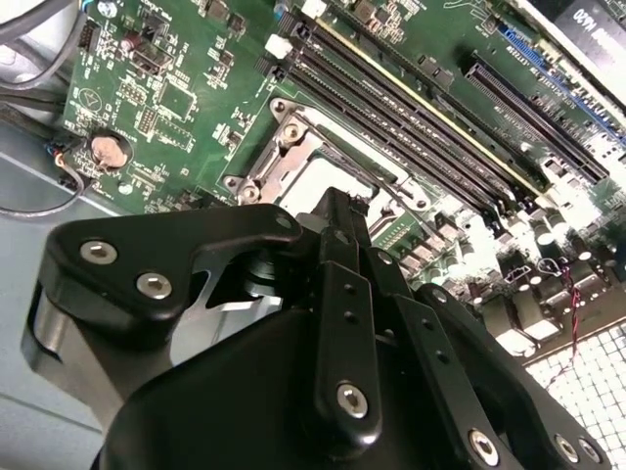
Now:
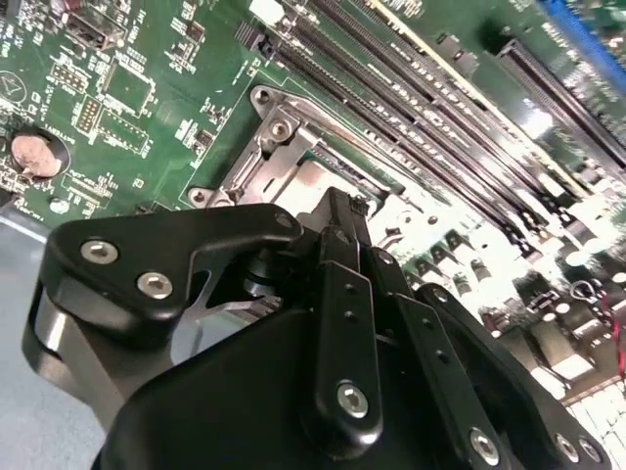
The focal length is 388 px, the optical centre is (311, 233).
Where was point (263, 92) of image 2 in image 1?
[280, 102]
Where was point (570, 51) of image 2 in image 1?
[532, 68]
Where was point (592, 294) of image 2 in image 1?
[557, 269]
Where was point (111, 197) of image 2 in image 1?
[163, 182]
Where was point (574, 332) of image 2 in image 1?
[548, 301]
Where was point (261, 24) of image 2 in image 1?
[274, 57]
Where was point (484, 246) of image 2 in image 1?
[467, 226]
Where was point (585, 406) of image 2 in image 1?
[550, 362]
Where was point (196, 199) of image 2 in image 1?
[229, 184]
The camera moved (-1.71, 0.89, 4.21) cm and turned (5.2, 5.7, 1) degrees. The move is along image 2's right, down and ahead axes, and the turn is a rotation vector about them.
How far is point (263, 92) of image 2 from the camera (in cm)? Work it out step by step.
Match in image 1: (280, 102)
Lens distortion: small
With the camera's turn undone = (280, 102) rotated by (-5.2, -5.7, -1) degrees = (240, 140)
Parallax in y = 140 − 92 = 48 px
Pixels from centre = 140 − 233 = -93 px
Depth = (focal length × move down − pixels from centre × move ahead) / parallax = (388 × 0.89 − (-93) × 4.21) / 48 = (345.32 − (-391.53)) / 48 = 736.85 / 48 = 15.4 cm
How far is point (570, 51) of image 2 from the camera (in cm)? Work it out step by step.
Match in image 1: (532, 68)
Lens distortion: small
With the camera's turn undone = (532, 68) rotated by (-5.2, -5.7, -1) degrees = (475, 112)
Parallax in x = 475 − 570 = -95 px
Pixels from centre = 475 − 311 = 164 px
Depth = (focal length × move right − pixels from centre × move ahead) / parallax = (388 × (-1.71) − 164 × 4.21) / (-95) = (-663.48 − 690.44) / (-95) = -1353.92 / (-95) = 14.3 cm
